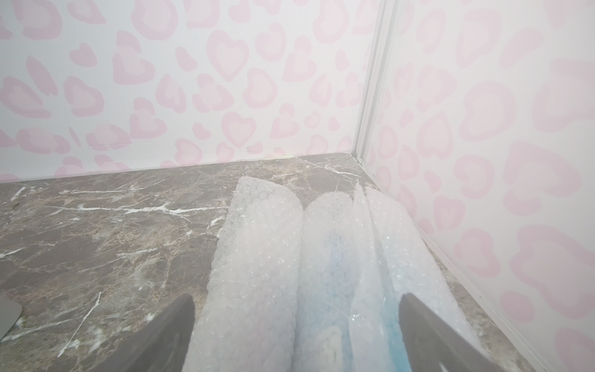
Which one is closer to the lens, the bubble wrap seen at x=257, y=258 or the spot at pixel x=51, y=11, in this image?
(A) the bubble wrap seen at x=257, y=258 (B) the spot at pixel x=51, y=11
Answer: A
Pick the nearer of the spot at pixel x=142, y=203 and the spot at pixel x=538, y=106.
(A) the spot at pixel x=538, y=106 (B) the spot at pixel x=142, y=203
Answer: A
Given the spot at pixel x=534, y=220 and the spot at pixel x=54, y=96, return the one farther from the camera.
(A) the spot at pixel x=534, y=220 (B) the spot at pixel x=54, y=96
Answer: B
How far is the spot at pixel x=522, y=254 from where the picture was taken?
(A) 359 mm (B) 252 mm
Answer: B
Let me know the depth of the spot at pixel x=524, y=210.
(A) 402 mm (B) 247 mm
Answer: B
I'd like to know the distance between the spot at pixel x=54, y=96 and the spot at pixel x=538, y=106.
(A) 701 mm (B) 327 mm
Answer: A
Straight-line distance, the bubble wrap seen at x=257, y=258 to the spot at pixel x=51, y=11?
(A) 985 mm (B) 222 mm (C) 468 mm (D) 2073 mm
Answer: C
